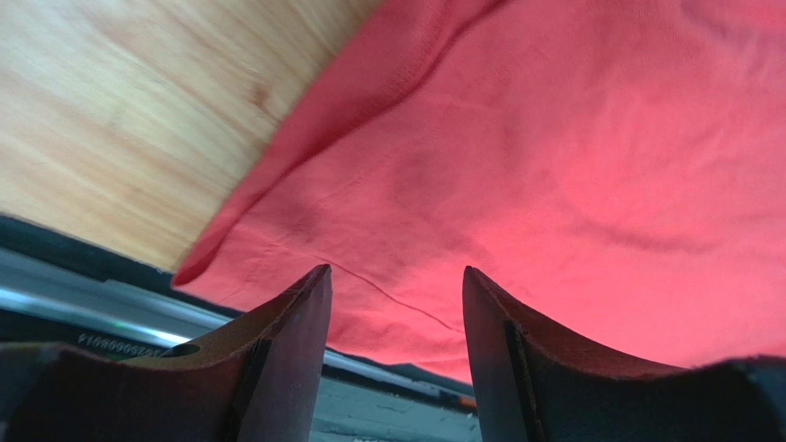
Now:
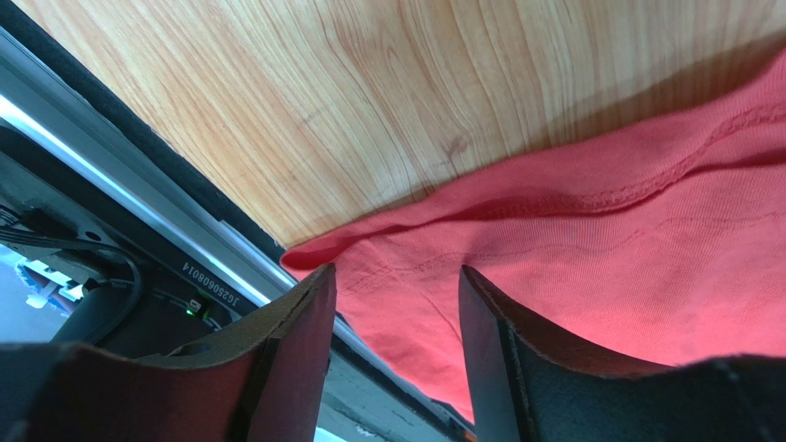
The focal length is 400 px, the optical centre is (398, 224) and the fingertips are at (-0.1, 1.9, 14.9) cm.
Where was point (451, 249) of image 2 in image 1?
[315, 197]
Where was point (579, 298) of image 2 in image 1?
[449, 197]
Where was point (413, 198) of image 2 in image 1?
[255, 161]
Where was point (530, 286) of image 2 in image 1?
[402, 203]
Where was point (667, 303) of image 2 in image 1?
[517, 167]
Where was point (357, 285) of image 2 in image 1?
[253, 274]
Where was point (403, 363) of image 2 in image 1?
[344, 339]
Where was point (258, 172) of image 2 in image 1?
[100, 199]
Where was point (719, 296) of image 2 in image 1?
[552, 142]
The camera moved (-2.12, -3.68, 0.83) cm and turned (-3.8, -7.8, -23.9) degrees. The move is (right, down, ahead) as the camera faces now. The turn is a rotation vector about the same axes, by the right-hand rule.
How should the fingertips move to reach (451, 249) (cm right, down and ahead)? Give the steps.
In image 1: (315, 197)
Lens distortion: small
Corrected for the turn = (315, 197) rotated by (3.8, 7.8, 23.9) degrees = (392, 152)
Parallax in y = 152 − 249 = -97 px
Pixels from centre = 152 − 224 = -72 px
Depth = (focal length × move down − pixels from centre × move ahead) ÷ parallax = (400 × (-3.68) − (-72) × 0.83) ÷ (-97) = (-1472 − (-59.76)) ÷ (-97) = -1412.24 ÷ (-97) = 14.6 cm
Right of the camera = (x − centre x) × depth ÷ focal length = (451 − 398) × 14.6 ÷ 400 = 1.9 cm
Down from the camera = (y − centre y) × depth ÷ focal length = (249 − 224) × 14.6 ÷ 400 = 0.9 cm
From the fingertips = (right, down, depth) − fingertips = (1.9, 0.9, 14.6) − (-0.1, 1.9, 14.9) = (2.0, -1.0, -0.3) cm
Would the fingertips close on that exact spot? maybe
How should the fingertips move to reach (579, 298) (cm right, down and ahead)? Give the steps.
In image 1: (449, 197)
Lens distortion: small
Corrected for the turn = (449, 197) rotated by (3.8, 7.8, 23.9) degrees = (517, 205)
Parallax in y = 205 − 298 = -93 px
Pixels from centre = 205 − 224 = -19 px
Depth = (focal length × move down − pixels from centre × move ahead) ÷ parallax = (400 × (-3.68) − (-19) × 0.83) ÷ (-93) = (-1472 − (-15.77)) ÷ (-93) = -1456.23 ÷ (-93) = 15.7 cm
Right of the camera = (x − centre x) × depth ÷ focal length = (579 − 398) × 15.7 ÷ 400 = 7.1 cm
Down from the camera = (y − centre y) × depth ÷ focal length = (298 − 224) × 15.7 ÷ 400 = 2.9 cm
From the fingertips = (right, down, depth) − fingertips = (7.1, 2.9, 15.7) − (-0.1, 1.9, 14.9) = (7.2, 1.0, 0.8) cm
Would the fingertips close on that exact spot? no
